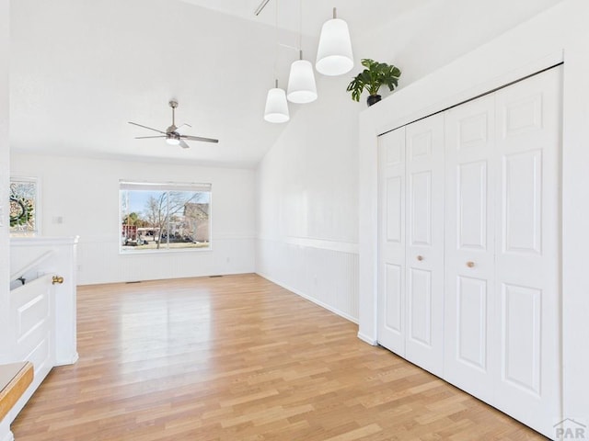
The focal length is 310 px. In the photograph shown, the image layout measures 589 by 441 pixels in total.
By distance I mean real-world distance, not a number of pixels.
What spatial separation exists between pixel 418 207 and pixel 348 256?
1.58 m

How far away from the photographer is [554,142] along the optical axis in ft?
6.04

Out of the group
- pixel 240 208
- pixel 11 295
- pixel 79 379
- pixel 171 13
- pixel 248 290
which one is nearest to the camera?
pixel 11 295

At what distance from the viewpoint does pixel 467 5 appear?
2582mm

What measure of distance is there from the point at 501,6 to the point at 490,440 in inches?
118

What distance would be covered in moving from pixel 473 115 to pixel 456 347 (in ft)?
5.88

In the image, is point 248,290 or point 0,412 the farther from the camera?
point 248,290

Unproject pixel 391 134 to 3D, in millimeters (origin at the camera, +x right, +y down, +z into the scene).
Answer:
(965, -855, 3082)

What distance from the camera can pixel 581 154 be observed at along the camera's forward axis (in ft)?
5.57

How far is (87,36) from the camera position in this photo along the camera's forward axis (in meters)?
3.74

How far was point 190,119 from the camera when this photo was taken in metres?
5.48

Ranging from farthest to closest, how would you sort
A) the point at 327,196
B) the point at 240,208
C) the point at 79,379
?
1. the point at 240,208
2. the point at 327,196
3. the point at 79,379

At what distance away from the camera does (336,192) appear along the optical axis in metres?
4.47

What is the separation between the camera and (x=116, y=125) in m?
5.41

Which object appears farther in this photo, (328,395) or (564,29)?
(328,395)

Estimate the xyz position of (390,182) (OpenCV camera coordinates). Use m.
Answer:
(0.96, -0.38, 3.10)

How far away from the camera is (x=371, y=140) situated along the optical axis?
3303 mm

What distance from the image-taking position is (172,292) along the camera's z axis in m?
5.76

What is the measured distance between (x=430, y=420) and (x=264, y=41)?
458 cm

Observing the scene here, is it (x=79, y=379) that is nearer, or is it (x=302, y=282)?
(x=79, y=379)

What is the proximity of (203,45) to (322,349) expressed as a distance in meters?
4.06

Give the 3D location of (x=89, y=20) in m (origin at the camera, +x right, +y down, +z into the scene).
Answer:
(-2.36, -2.31, 3.58)

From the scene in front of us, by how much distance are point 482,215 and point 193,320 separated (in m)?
3.59
